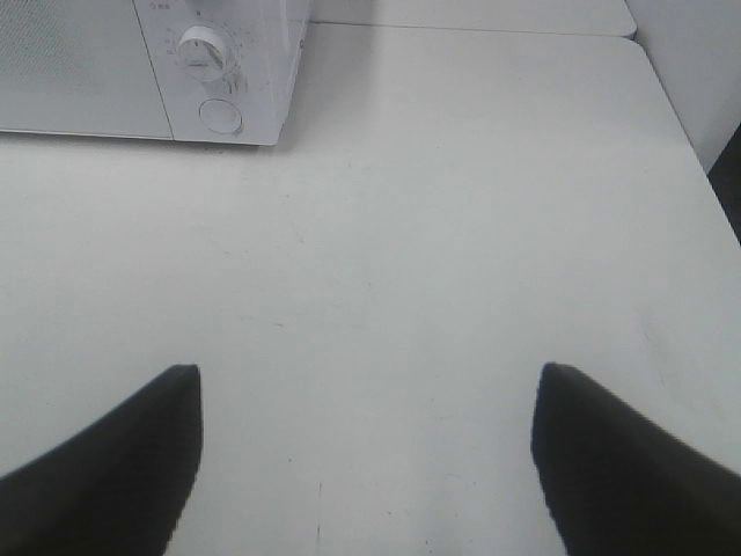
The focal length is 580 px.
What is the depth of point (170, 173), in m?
0.517
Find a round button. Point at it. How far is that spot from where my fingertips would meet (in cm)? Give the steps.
Where the fingertips would meet: pixel (371, 406), depth ≈ 12.0 cm
Round button: pixel (220, 115), depth ≈ 49.4 cm
Forward = object depth − fingertip depth = 49.4 − 12.0 = 37.4 cm
Right of the fingertips ≈ -12.8 cm
Down from the fingertips ≈ -15.1 cm
Distance = √(forward² + right² + down²) = √(37.4² + (-12.8)² + (-15.1)²) = 42.3 cm
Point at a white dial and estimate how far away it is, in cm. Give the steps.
Position in the image: (204, 46)
Opposite edges: (183, 63), (231, 39)
Span in pixels = √((231 − 183)² + (63 − 39)²) = 54 px
Actual span ≈ 4.0 cm
Depth = focal length × actual span / span in pixels = 580 × 4.0 / 54 = 43.0 cm
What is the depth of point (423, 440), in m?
0.368
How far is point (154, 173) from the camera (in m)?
0.517
